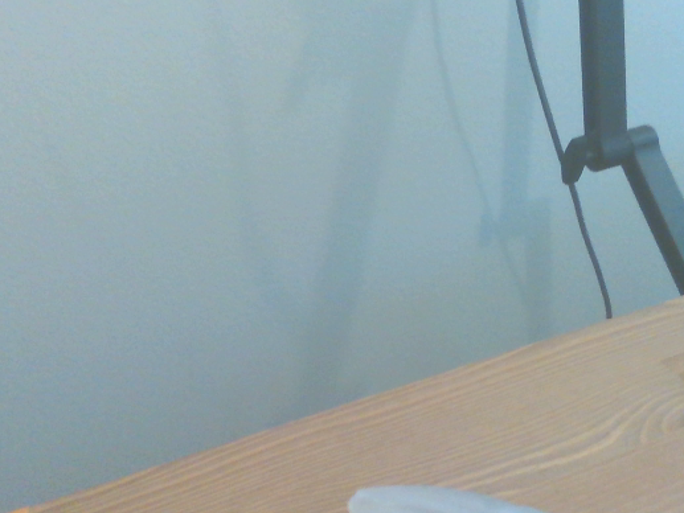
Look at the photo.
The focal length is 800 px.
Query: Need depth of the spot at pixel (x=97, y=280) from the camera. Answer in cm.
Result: 72.0 centimetres
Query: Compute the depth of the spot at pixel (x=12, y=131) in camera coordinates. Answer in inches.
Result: 25.1 inches
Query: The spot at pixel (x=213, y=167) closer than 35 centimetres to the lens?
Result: no
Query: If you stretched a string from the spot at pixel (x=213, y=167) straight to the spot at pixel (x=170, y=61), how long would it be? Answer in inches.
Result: 4.0 inches
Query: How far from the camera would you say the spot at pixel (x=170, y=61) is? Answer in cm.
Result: 66.0 centimetres
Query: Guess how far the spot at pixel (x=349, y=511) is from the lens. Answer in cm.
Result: 37.7 centimetres
